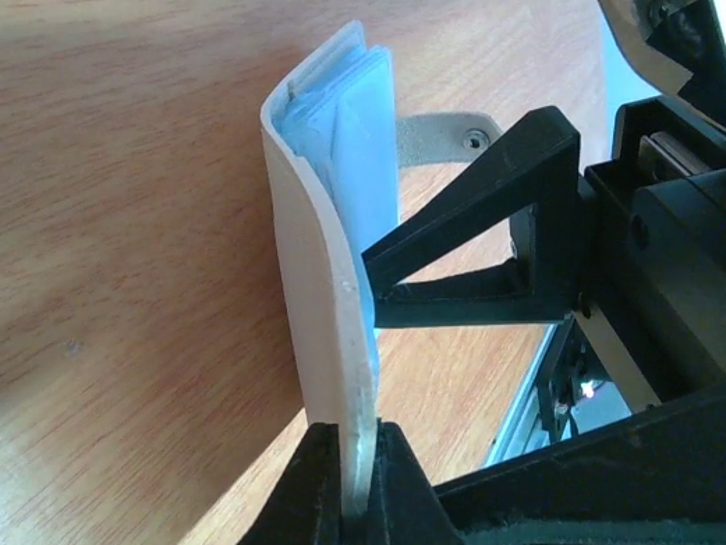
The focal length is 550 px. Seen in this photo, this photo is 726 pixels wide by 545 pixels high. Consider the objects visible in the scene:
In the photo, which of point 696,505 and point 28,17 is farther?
point 28,17

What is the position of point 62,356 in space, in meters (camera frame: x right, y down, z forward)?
(-0.062, 0.017, 0.111)

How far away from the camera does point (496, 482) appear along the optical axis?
0.286 feet

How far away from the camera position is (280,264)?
0.521 ft

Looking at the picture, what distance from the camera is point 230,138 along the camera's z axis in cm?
14.7

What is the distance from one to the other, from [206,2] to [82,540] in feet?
0.43

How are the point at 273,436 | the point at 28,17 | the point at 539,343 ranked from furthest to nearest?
the point at 539,343
the point at 273,436
the point at 28,17

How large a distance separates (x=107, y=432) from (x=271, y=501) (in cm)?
7.2

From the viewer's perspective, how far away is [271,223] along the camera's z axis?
16.2 centimetres

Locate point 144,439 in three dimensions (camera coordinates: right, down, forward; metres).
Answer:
(-0.052, 0.040, 0.128)

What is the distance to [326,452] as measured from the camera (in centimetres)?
7.8

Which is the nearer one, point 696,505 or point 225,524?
point 696,505

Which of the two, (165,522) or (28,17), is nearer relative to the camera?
(28,17)

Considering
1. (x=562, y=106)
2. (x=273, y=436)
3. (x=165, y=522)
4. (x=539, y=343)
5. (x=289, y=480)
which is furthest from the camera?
(x=562, y=106)

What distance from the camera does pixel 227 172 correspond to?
0.481ft

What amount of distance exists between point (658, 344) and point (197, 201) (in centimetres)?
12.0

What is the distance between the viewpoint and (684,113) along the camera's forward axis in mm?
129

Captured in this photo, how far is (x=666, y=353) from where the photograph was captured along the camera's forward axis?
0.13 metres

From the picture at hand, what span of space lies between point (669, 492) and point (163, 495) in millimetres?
111

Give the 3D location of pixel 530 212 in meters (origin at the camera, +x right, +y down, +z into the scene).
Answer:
(0.043, -0.015, 0.141)

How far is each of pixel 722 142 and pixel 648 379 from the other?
0.06m

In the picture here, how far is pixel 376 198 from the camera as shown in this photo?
176 millimetres

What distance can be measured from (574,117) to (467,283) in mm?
395
